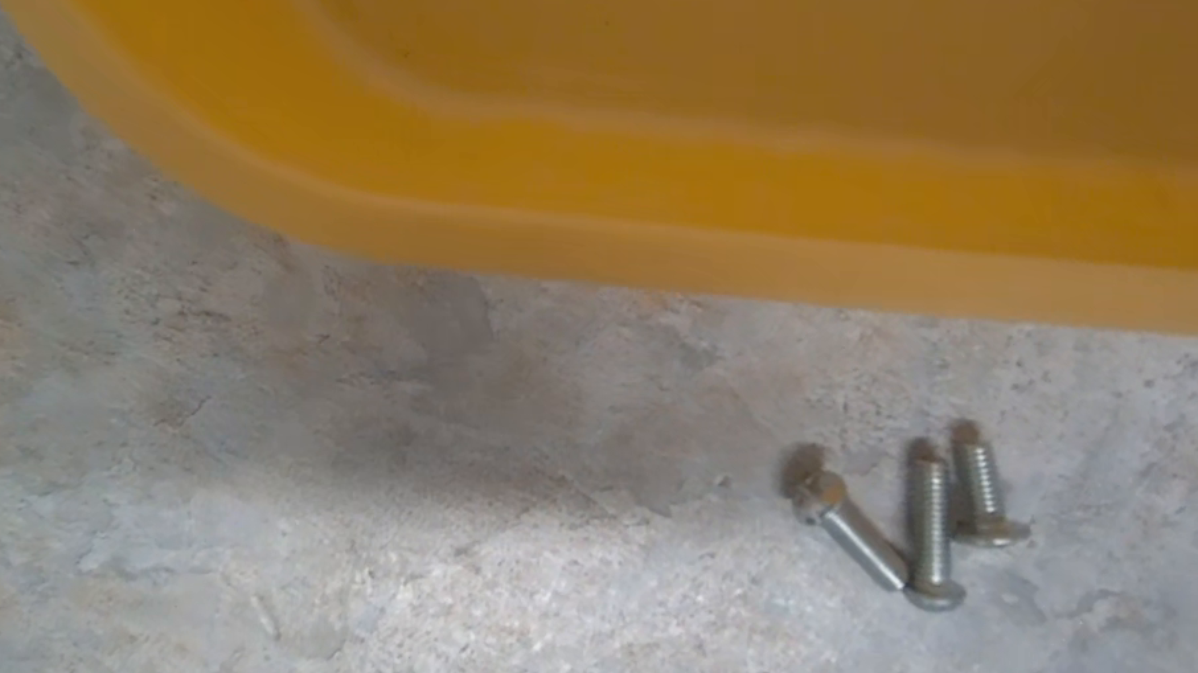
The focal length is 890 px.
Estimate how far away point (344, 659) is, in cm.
15.5
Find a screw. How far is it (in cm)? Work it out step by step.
Pixel: (821, 500)
Edges: (800, 477), (905, 582)
Size in the image = √((905 - 800)² + (582 - 477)²) = 148 px
Physical size ≈ 2.4 cm
Distance = focal length · physical size / size in the image = 890 · 2.4 / 148 = 14.4 cm
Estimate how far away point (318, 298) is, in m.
0.147
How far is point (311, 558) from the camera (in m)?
0.153
